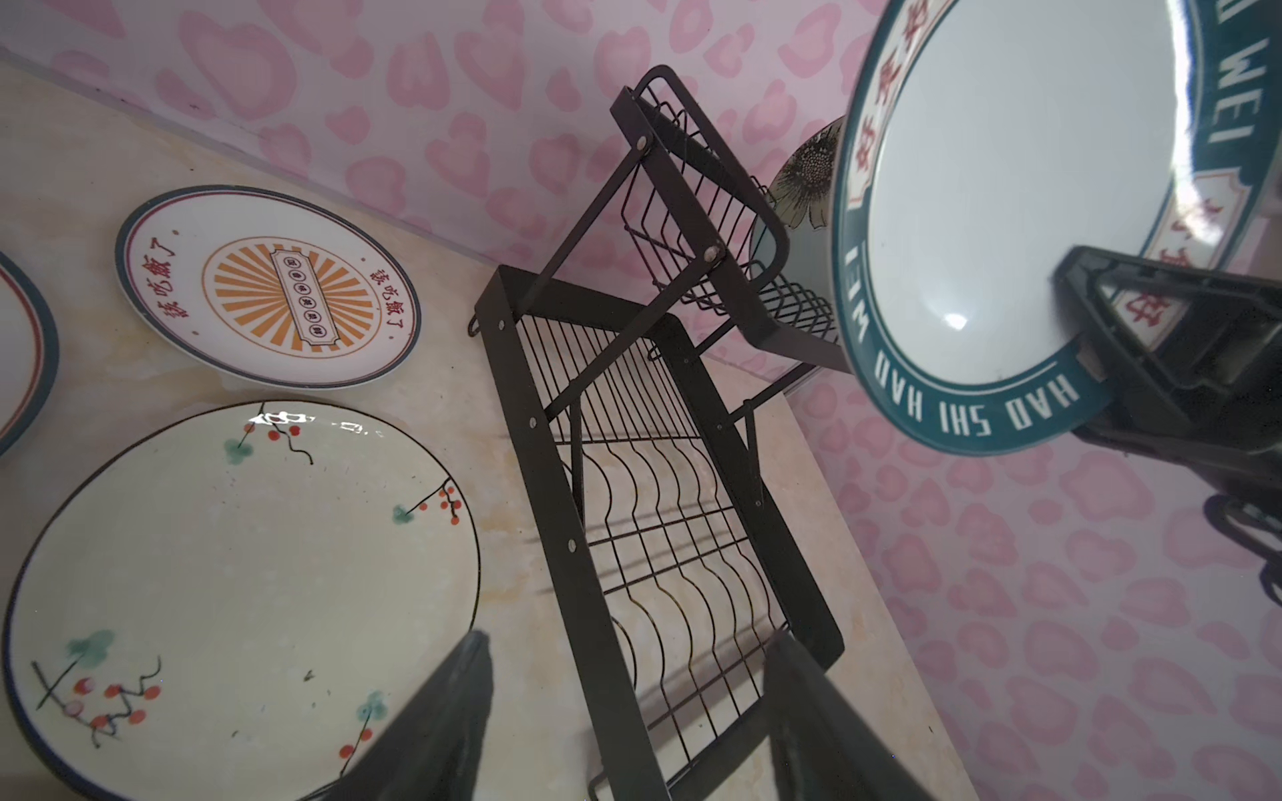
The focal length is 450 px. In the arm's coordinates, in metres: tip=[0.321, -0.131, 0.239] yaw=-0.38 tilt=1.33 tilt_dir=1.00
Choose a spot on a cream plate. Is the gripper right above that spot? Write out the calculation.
Cream plate: pixel (264, 285)
Spot straight below the gripper: (331, 795)
Gap right in the image ≈ -0.162 m
Gap up in the image ≈ 0.265 m
Image right, in the arm's axes = (cos(yaw), sin(yaw)) = (cos(-0.38), sin(-0.38)) = (0.929, -0.371)
Image up, in the arm's axes = (-sin(yaw), cos(yaw)) = (0.371, 0.929)
Move = gap right × image right + gap up × image up = -0.162 × (0.929, -0.371) + 0.265 × (0.371, 0.929) = (-0.052, 0.306) m
New position = tip + move = (0.321, -0.131) + (-0.052, 0.306) = (0.269, 0.175) m
Distance to move = √((-0.052)² + 0.306²) = 0.310 m
Lined up (within 0.02 m)? 0.310 ≥ 0.02, so no
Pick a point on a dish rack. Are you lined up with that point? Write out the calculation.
Dish rack: pixel (678, 571)
Spot straight below the gripper: (331, 795)
Gap right in the image ≈ 0.244 m
Gap up in the image ≈ 0.175 m
Image right, in the arm's axes = (cos(yaw), sin(yaw)) = (cos(-0.38), sin(-0.38)) = (0.929, -0.371)
Image up, in the arm's axes = (-sin(yaw), cos(yaw)) = (0.371, 0.929)
Move = gap right × image right + gap up × image up = 0.244 × (0.929, -0.371) + 0.175 × (0.371, 0.929) = (0.292, 0.072) m
New position = tip + move = (0.321, -0.131) + (0.292, 0.072) = (0.613, -0.059) m
Distance to move = √(0.292² + 0.072²) = 0.301 m
Lined up (within 0.02 m)? 0.301 ≥ 0.02, so no
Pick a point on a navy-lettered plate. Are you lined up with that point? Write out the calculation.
Navy-lettered plate: pixel (1048, 126)
Spot straight below the gripper: (331, 795)
Gap right in the image ≈ 0.099 m
Gap up in the image ≈ 0.159 m
Image right, in the arm's axes = (cos(yaw), sin(yaw)) = (cos(-0.38), sin(-0.38)) = (0.929, -0.371)
Image up, in the arm's axes = (-sin(yaw), cos(yaw)) = (0.371, 0.929)
Move = gap right × image right + gap up × image up = 0.099 × (0.929, -0.371) + 0.159 × (0.371, 0.929) = (0.151, 0.111) m
New position = tip + move = (0.321, -0.131) + (0.151, 0.111) = (0.472, -0.020) m
Distance to move = √(0.151² + 0.111²) = 0.187 m
Lined up (within 0.02 m)? 0.187 ≥ 0.02, so no
